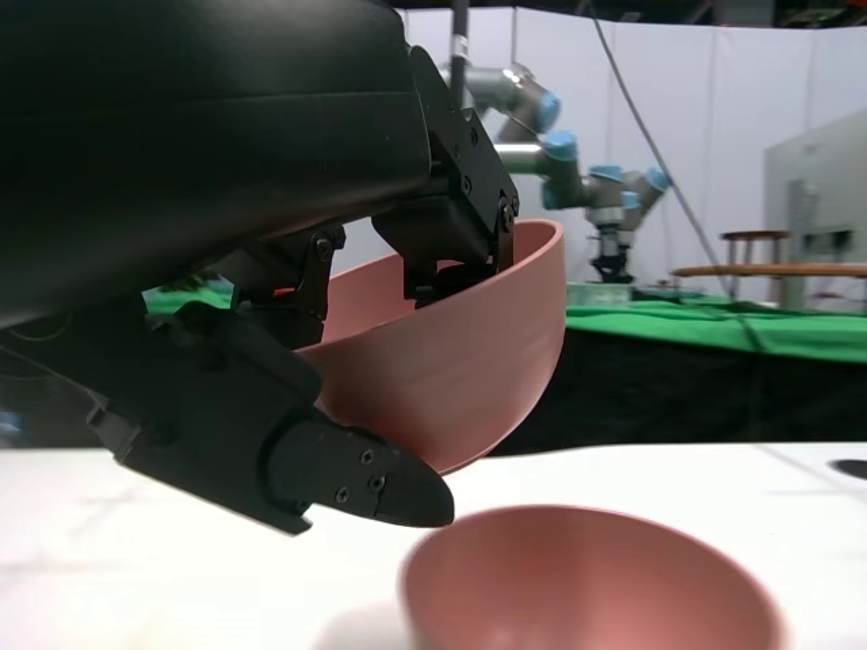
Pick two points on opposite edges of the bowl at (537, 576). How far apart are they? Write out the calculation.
Physical size ≈ 12.8 cm
Edge pixels: (403, 578), (751, 578)
Apparent size = 751 - 403 = 348 px
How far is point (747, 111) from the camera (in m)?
2.166
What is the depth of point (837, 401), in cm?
88.0
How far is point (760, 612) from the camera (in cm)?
18.1
